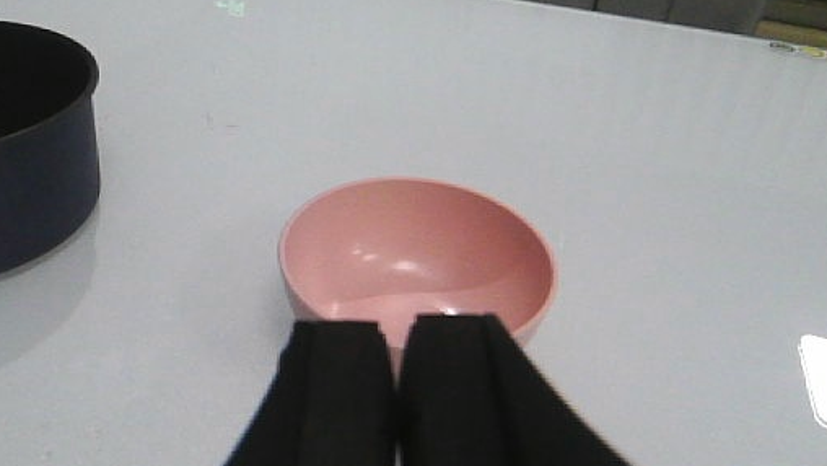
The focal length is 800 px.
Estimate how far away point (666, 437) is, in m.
0.376
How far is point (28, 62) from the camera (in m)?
0.525
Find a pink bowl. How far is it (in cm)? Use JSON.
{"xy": [388, 250], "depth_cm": 44.4}
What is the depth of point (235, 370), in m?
0.389
